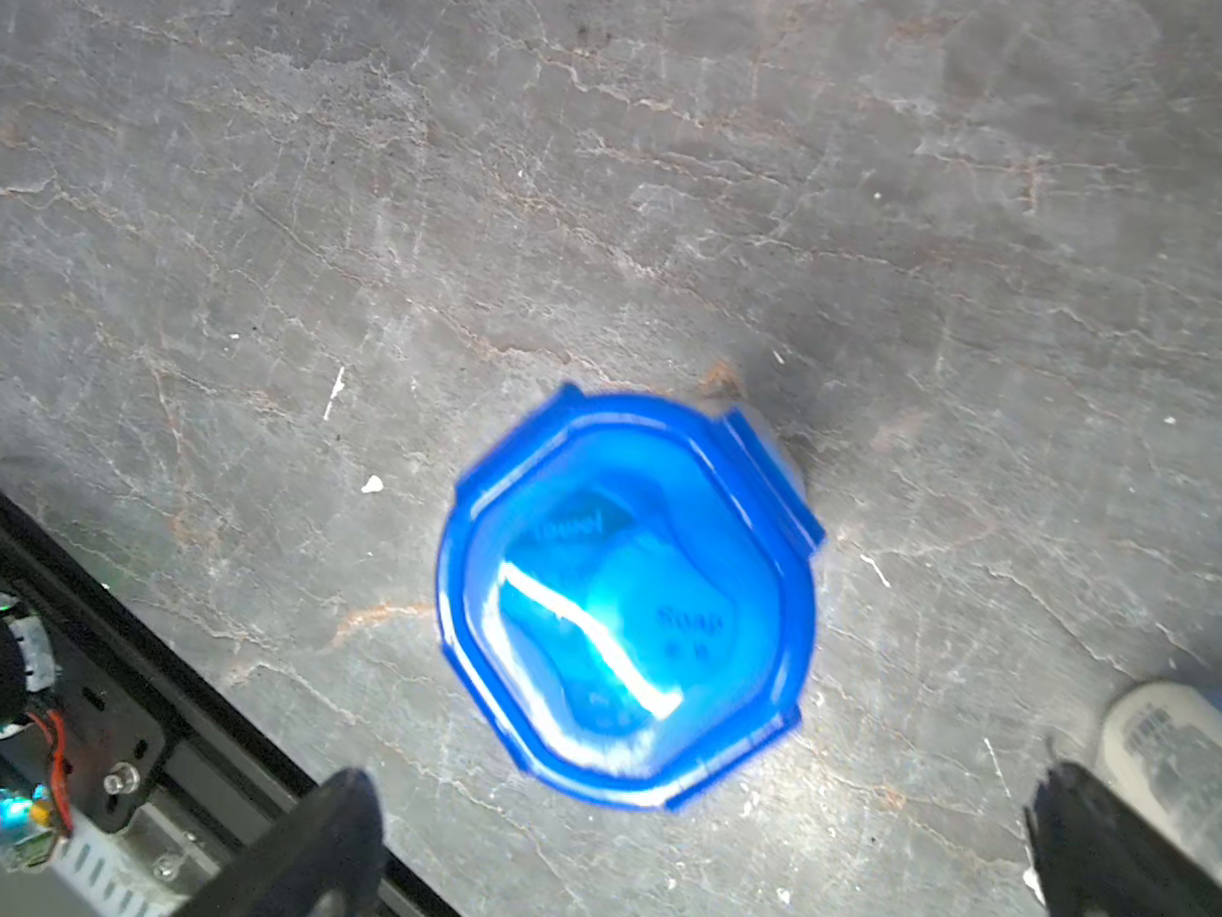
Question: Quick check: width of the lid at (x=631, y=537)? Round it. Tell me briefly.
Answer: The lid at (x=631, y=537) has a width of 9cm.

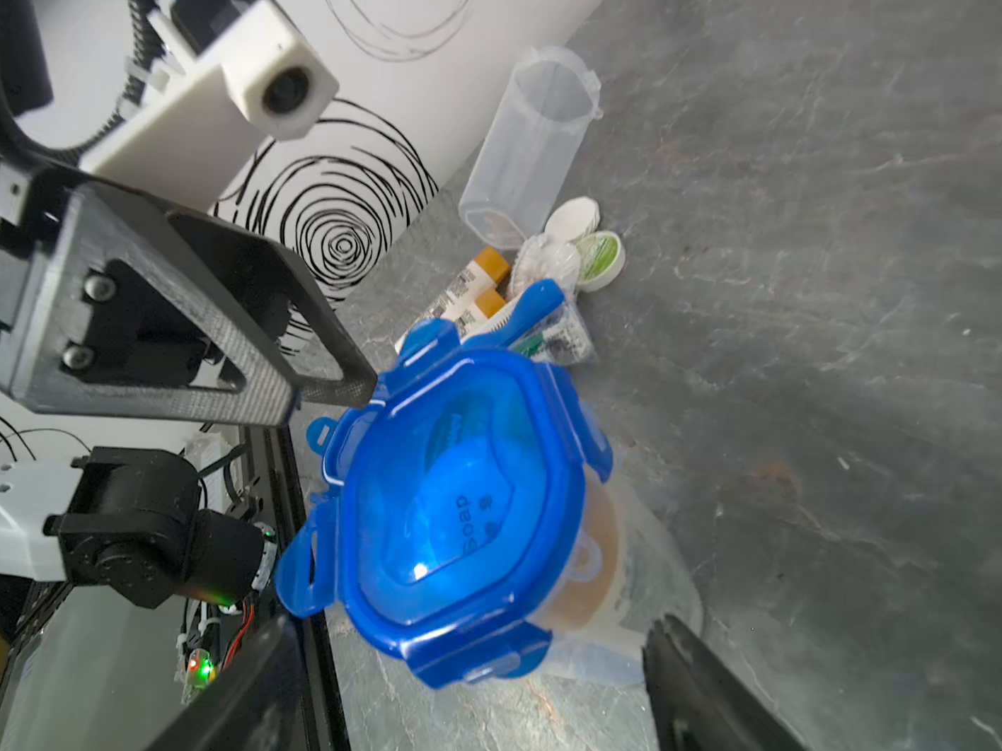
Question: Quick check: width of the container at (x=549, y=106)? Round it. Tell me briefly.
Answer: The container at (x=549, y=106) has a width of 8cm.

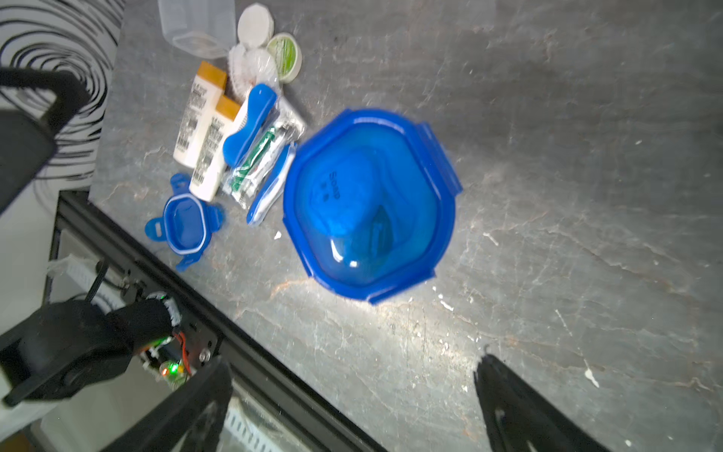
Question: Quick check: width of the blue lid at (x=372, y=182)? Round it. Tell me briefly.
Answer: The blue lid at (x=372, y=182) has a width of 8cm.

